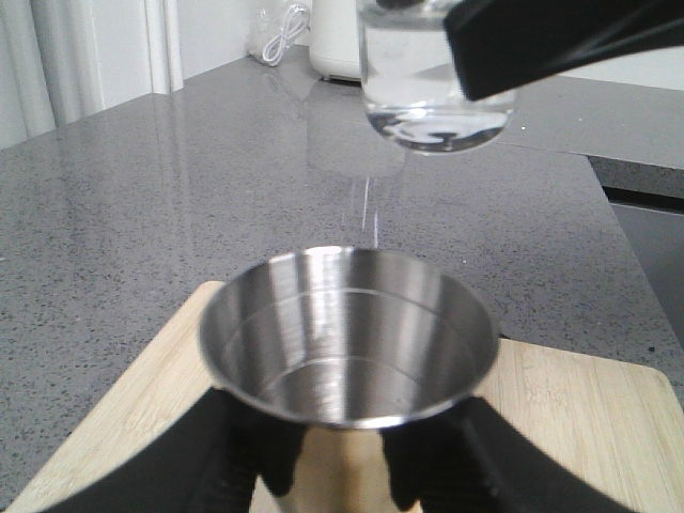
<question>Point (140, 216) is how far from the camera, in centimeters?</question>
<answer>45.4</answer>
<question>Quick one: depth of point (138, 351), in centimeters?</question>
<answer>30.5</answer>
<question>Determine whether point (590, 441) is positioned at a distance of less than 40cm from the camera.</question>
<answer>Yes.</answer>
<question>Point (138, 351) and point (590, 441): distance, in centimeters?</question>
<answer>24.2</answer>
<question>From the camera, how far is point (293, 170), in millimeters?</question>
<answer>577</answer>
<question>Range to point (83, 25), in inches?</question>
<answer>25.8</answer>
